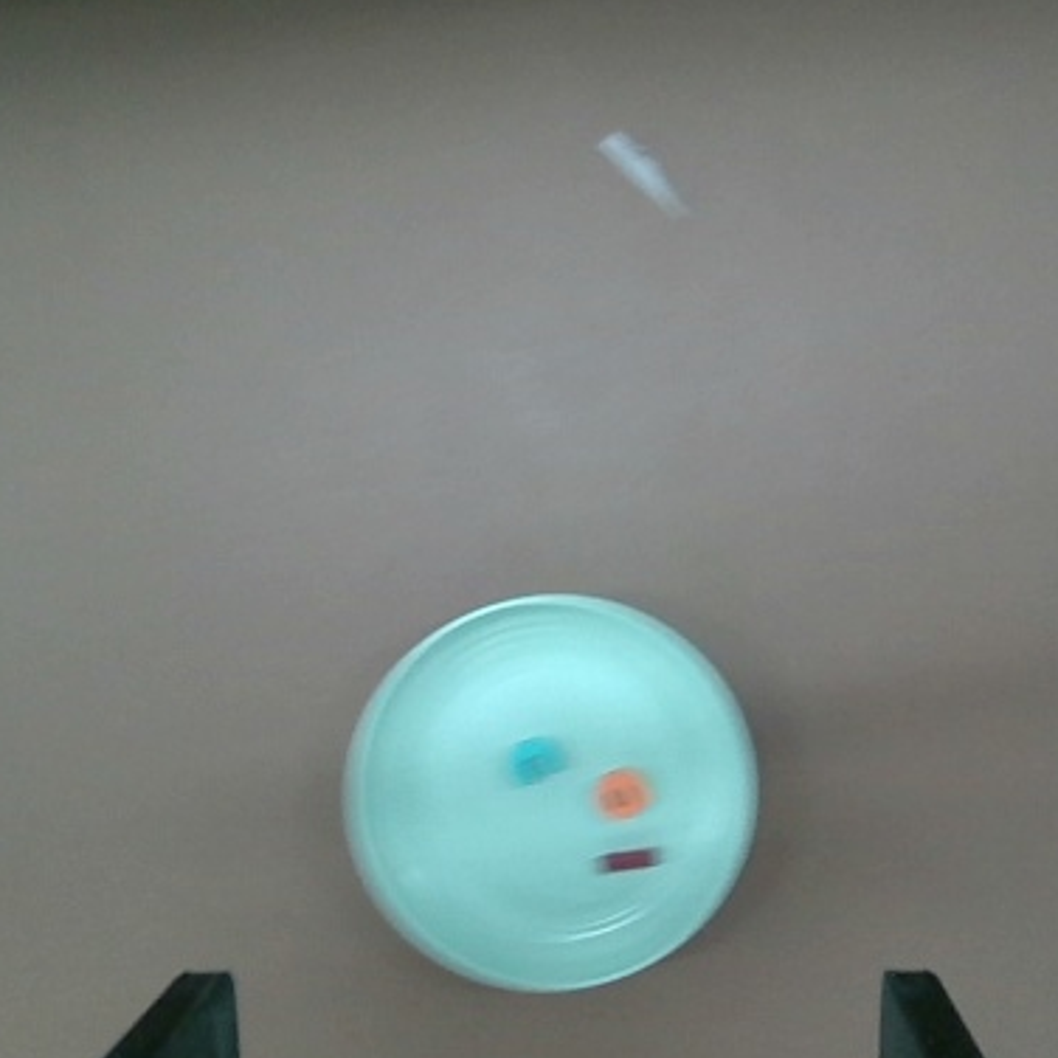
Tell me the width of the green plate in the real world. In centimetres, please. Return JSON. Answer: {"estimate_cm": 20.1}
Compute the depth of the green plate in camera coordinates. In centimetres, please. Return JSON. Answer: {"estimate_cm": 55.3}
